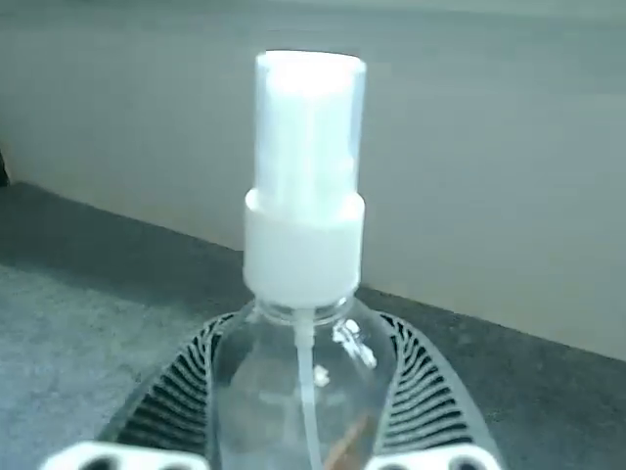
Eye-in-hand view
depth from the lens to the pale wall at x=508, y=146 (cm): 30.9
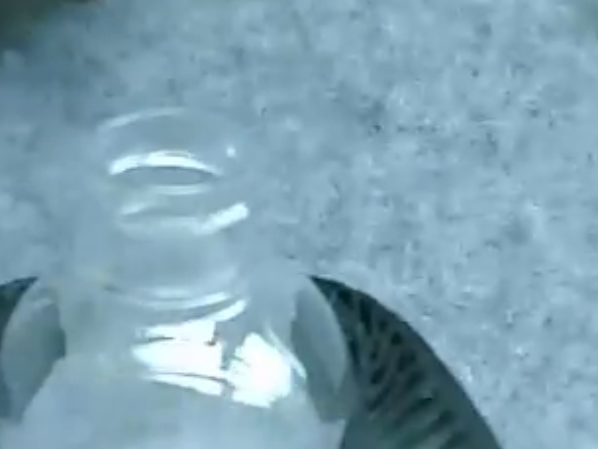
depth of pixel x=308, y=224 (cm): 20.4
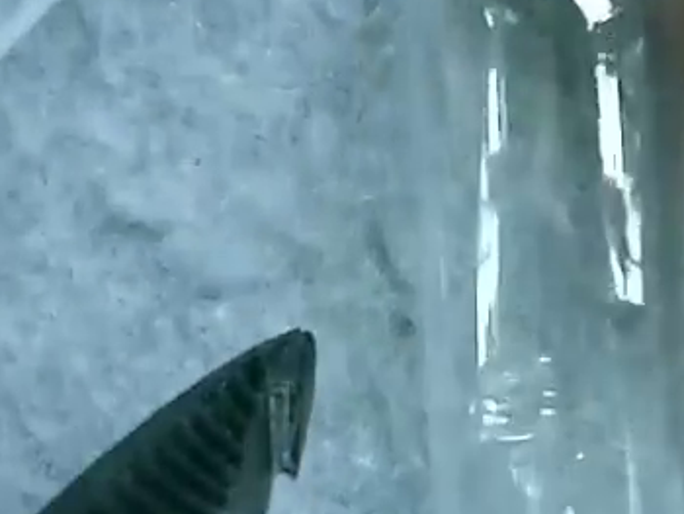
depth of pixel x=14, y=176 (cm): 15.8
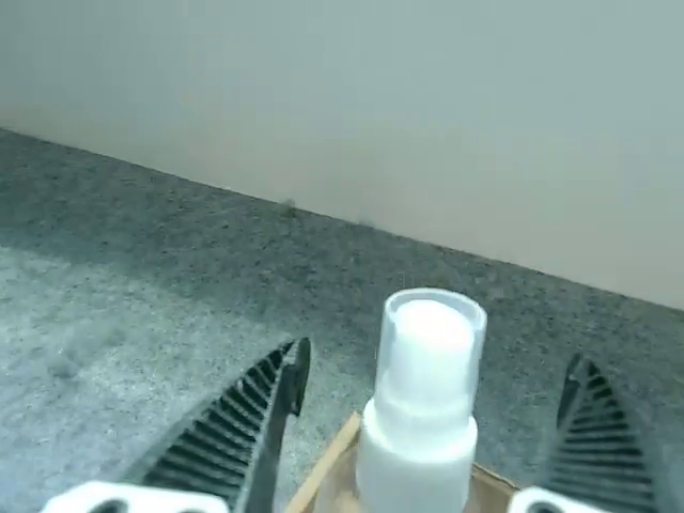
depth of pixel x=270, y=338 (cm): 26.4
